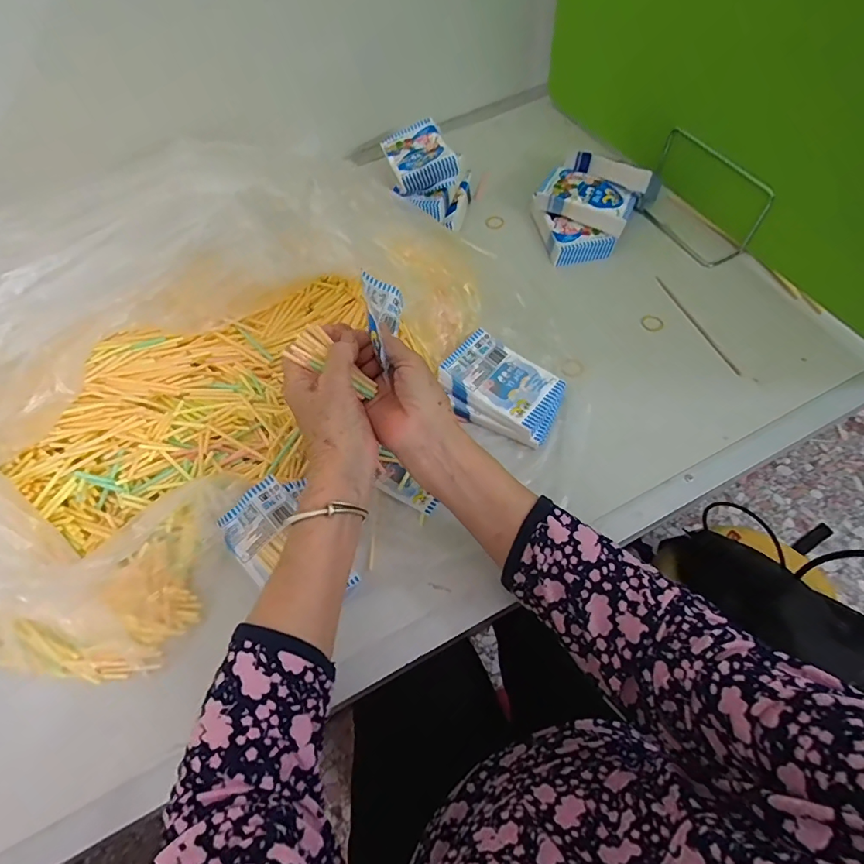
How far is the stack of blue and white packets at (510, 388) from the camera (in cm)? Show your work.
Edges: (445, 359), (552, 427)
Physical span ≈ 12.6 cm
Span in pixels = √((552 − 445)² + (427 − 359)²) = 127 px
Focal length ≈ 470 px
Distance from the camera = focal length × physical span ÷ span in pixels = 470 × 12.6 ÷ 127 = 46.6 cm
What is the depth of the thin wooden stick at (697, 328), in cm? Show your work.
Edges: (656, 277), (741, 376)
Physical span ≈ 14.1 cm
Span in pixels = √((741 − 656)² + (376 − 277)²) = 130 px
Distance from the camera = focal length × physical span ÷ span in pixels = 470 × 14.1 ÷ 130 = 51.0 cm
